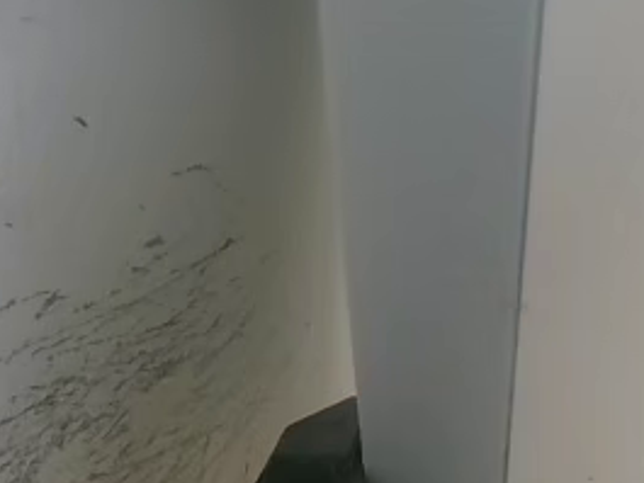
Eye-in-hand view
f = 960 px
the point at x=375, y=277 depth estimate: 62 mm
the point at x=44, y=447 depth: 92 mm
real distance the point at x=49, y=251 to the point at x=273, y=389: 47 mm
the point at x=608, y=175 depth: 55 mm
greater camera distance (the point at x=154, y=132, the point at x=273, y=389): the point at x=273, y=389
